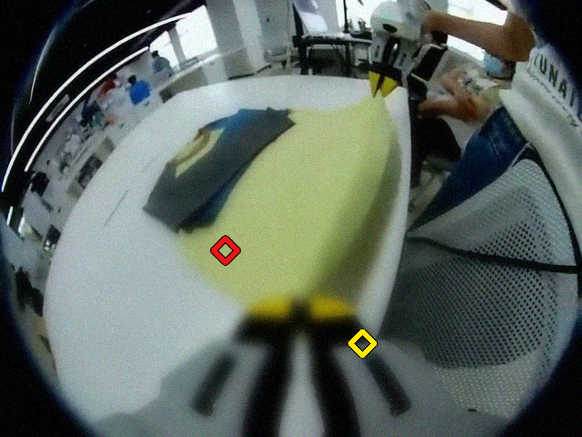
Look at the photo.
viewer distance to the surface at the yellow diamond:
6.4 cm
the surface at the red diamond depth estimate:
21.8 cm
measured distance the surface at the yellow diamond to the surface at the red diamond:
19.3 cm
